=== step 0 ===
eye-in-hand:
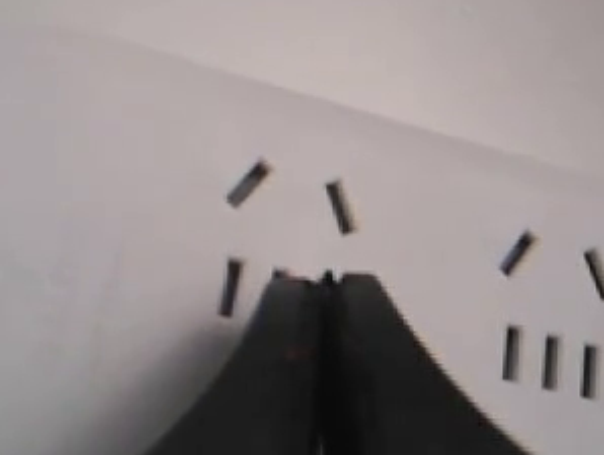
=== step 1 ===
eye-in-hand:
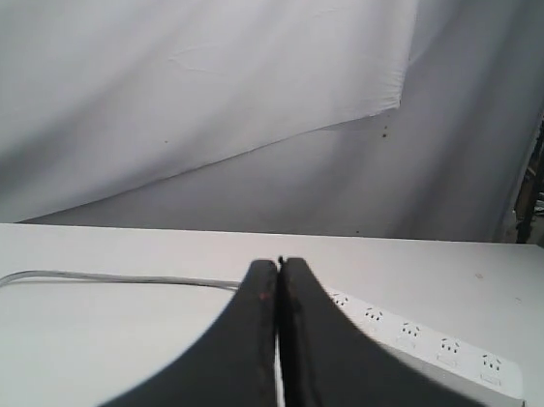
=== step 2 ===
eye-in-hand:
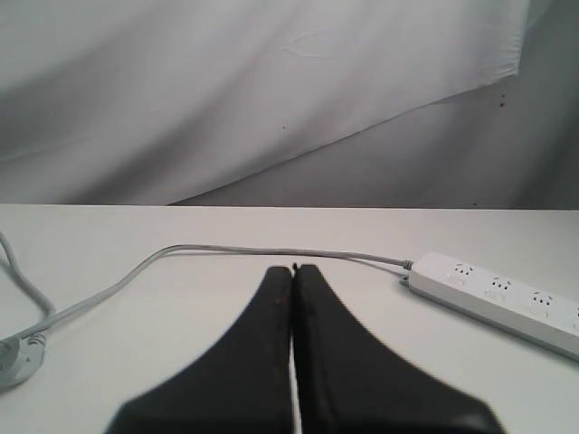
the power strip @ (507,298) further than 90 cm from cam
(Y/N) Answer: N
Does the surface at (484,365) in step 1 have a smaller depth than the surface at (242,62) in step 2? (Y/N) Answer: Y
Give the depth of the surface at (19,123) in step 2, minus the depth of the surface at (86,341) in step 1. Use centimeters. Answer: 37.4
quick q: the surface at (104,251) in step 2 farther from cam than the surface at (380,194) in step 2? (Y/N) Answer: N
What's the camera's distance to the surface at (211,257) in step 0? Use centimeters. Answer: 12.8
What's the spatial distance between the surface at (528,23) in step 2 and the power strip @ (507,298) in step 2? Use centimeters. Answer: 75.8
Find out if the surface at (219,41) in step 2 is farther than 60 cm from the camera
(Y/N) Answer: Y
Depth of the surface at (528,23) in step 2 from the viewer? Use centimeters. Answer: 99.1
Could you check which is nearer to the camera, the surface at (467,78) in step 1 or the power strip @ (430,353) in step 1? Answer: power strip @ (430,353) in step 1
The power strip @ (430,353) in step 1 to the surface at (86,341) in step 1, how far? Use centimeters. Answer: 34.9
